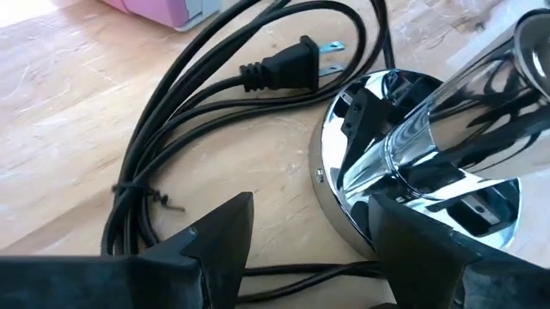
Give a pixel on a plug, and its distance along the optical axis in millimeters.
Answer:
(284,63), 134 millimeters

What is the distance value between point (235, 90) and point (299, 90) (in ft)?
0.111

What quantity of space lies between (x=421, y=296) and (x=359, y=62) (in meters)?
0.131

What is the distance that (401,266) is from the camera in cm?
7.9

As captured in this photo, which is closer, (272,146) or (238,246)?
(238,246)

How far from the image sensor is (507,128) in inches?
2.89

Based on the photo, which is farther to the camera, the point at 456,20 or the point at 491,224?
the point at 456,20

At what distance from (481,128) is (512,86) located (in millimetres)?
14

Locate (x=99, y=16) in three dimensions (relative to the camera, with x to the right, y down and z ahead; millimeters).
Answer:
(-96, -76, 149)

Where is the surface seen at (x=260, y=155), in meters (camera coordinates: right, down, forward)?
(-0.008, -0.001, 0.134)

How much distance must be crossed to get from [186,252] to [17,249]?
87mm

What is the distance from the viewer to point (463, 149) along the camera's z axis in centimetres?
8.5

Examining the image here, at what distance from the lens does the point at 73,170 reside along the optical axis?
117 millimetres

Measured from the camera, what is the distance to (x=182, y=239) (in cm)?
6.7

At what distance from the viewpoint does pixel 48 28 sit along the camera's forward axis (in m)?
0.141

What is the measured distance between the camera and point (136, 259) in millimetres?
38

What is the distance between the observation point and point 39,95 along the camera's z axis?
0.127 m

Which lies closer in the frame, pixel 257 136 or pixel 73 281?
pixel 73 281
